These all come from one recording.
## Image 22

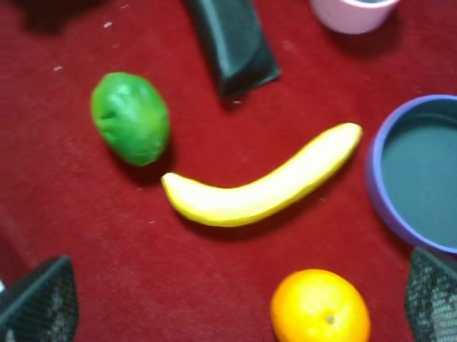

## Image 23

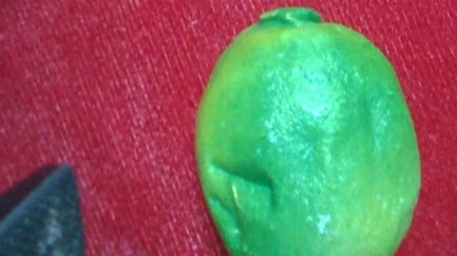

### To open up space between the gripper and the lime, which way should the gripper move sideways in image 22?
right

